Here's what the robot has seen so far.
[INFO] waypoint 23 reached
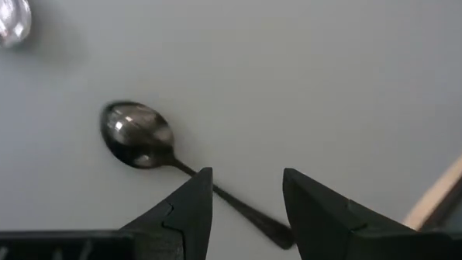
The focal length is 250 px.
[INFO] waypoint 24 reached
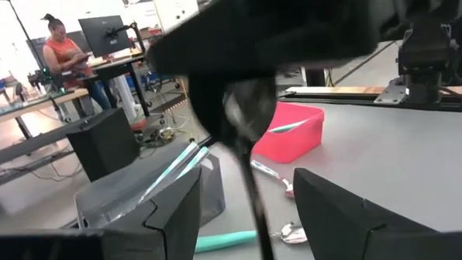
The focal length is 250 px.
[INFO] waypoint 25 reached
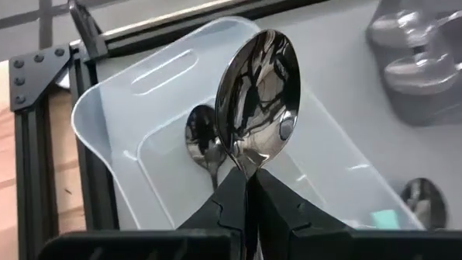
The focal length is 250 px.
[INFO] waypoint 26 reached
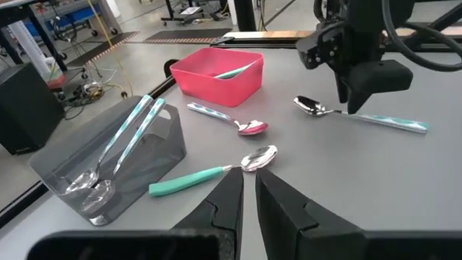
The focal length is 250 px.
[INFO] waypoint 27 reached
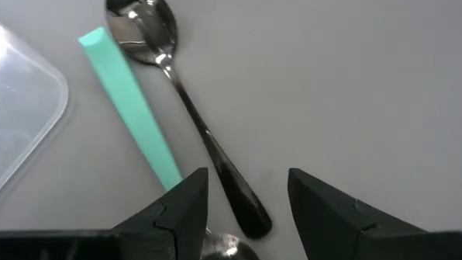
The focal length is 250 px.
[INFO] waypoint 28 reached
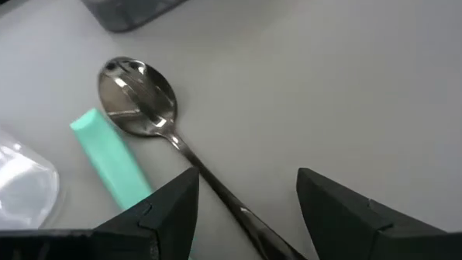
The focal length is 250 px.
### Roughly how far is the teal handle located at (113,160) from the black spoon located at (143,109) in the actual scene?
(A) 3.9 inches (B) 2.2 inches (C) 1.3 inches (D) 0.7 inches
(C)

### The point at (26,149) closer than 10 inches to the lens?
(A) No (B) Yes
(B)

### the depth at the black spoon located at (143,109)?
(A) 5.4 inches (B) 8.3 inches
(A)

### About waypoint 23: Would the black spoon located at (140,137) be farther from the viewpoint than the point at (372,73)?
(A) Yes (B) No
(B)

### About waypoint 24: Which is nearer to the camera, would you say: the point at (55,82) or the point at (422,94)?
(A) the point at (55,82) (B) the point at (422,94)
(B)

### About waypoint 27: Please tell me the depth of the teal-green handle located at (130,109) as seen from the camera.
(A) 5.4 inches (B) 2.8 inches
(A)

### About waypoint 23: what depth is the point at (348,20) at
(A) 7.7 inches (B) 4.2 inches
(A)

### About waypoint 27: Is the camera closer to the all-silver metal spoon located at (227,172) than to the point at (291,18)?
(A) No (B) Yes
(B)

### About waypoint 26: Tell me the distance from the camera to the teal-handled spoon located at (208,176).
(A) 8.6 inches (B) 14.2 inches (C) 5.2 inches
(B)

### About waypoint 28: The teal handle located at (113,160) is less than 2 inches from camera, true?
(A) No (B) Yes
(A)

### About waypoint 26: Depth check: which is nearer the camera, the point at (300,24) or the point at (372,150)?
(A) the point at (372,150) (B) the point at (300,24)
(A)

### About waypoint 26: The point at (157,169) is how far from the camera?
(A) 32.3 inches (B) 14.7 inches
(B)

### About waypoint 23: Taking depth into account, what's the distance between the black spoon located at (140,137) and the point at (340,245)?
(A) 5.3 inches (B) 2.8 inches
(A)

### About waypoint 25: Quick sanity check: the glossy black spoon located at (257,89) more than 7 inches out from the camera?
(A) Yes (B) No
(B)

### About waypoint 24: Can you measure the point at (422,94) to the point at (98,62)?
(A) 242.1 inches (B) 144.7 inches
(B)

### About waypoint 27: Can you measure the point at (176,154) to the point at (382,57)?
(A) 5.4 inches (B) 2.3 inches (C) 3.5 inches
(A)

